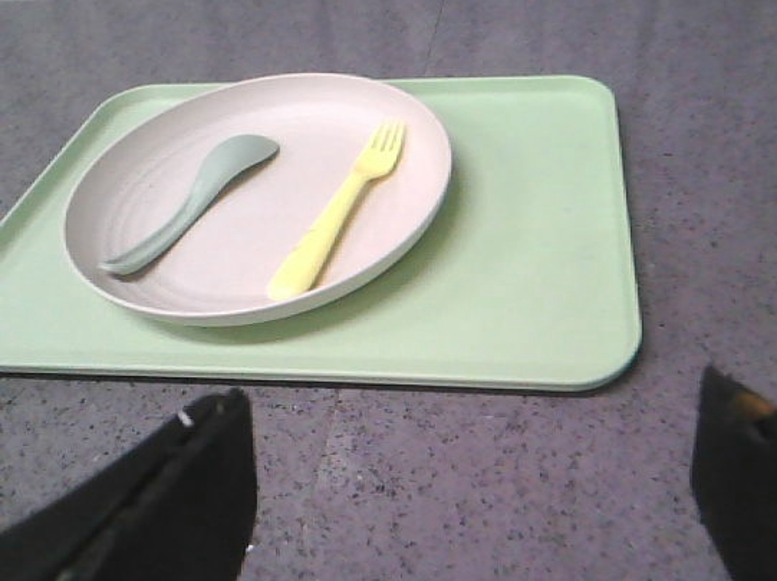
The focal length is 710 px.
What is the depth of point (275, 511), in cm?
29.4
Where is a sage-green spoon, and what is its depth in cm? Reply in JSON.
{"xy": [237, 154], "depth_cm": 45.0}
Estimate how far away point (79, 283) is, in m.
0.402
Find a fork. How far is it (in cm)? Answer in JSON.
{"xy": [295, 277], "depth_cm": 37.8}
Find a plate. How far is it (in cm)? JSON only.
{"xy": [211, 277], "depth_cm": 39.1}
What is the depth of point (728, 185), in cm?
41.7
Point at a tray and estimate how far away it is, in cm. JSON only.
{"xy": [514, 294], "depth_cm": 36.6}
